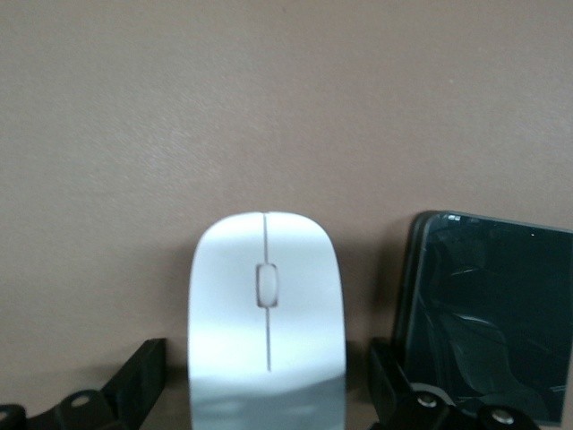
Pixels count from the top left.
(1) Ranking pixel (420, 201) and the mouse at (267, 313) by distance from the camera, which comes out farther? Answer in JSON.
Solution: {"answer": "pixel (420, 201)"}
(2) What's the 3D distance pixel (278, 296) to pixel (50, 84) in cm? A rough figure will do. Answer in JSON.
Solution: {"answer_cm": 12}
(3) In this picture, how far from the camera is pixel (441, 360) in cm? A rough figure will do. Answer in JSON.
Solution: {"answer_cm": 13}
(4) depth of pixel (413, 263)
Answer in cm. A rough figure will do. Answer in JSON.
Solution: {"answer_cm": 14}
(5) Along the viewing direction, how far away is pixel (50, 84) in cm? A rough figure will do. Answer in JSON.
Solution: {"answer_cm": 14}
